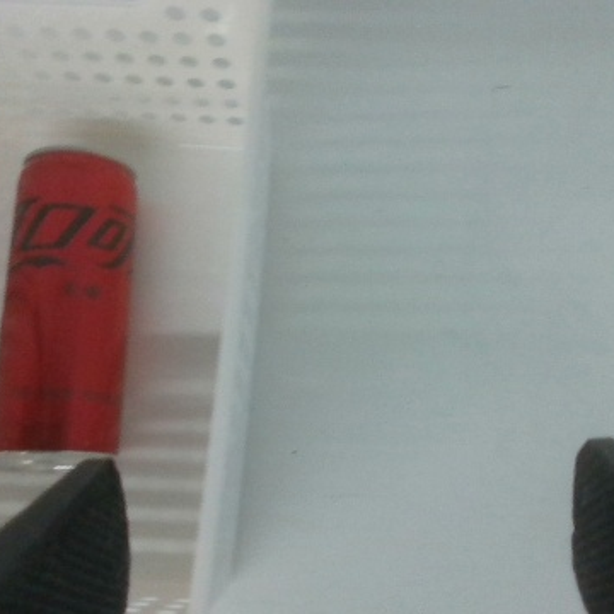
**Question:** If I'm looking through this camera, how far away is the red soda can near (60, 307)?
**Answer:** 333 mm.

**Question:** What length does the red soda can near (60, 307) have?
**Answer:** 131 mm.

